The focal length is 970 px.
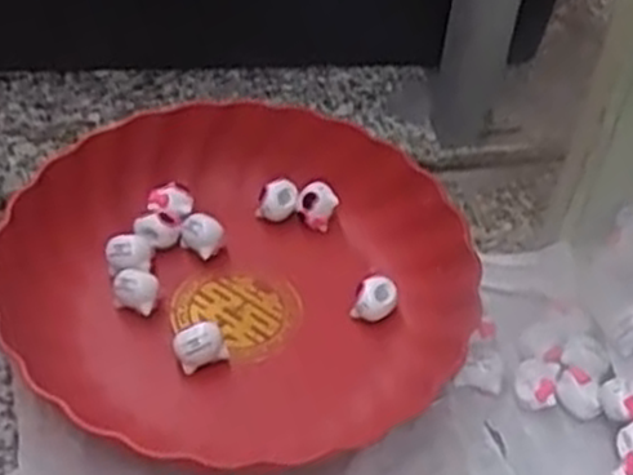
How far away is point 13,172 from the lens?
1.981 ft

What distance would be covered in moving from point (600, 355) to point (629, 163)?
0.107 m

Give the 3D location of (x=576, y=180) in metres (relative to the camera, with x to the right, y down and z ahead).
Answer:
(0.145, -0.032, 0.541)

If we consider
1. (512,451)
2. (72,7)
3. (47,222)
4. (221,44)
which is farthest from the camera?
(221,44)

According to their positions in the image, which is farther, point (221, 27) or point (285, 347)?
point (221, 27)

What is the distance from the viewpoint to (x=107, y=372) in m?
0.495

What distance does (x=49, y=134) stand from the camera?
0.633 meters

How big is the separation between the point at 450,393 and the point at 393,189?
5.11 inches

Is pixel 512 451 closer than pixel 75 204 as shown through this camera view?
Yes

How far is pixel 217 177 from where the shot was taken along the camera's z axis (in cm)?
58.9

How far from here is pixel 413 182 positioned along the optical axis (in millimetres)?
565

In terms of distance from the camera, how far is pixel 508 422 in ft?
1.619

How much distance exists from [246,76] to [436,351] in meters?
0.286

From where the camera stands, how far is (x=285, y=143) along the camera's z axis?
23.41 inches

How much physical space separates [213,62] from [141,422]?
1.041 ft

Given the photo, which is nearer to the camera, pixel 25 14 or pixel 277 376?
pixel 277 376

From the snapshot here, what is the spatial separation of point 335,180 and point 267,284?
79mm

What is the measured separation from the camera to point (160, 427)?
1.581 ft

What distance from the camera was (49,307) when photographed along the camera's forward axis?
0.516 metres

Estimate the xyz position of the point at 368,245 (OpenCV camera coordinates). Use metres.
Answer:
(0.031, 0.005, 0.582)

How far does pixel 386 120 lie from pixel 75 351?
10.75 inches

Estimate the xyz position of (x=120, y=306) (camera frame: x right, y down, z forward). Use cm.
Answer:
(-10.8, 3.8, 53.3)

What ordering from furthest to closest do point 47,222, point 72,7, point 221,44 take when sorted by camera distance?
point 221,44
point 72,7
point 47,222
